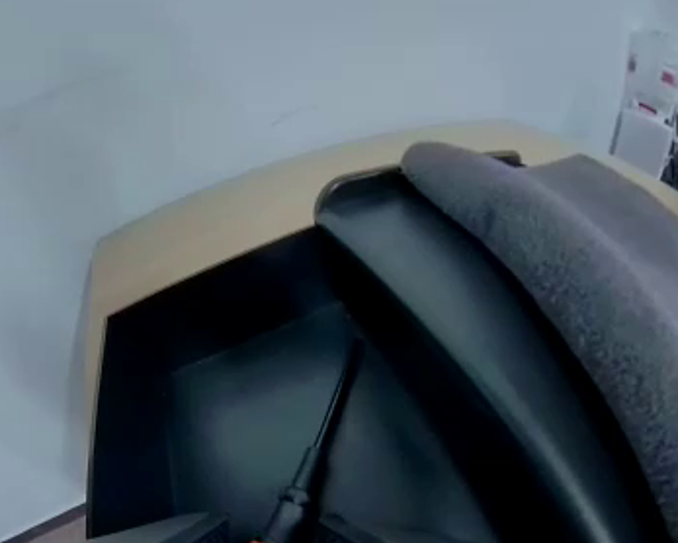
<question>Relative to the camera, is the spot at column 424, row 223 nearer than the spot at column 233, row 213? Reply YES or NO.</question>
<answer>YES</answer>
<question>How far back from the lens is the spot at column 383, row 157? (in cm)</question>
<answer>About 40.8 cm</answer>
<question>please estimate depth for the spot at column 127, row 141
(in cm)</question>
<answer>About 34.8 cm</answer>
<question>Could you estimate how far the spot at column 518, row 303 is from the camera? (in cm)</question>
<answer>About 9.0 cm</answer>
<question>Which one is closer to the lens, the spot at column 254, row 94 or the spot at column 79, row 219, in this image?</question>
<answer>The spot at column 79, row 219</answer>
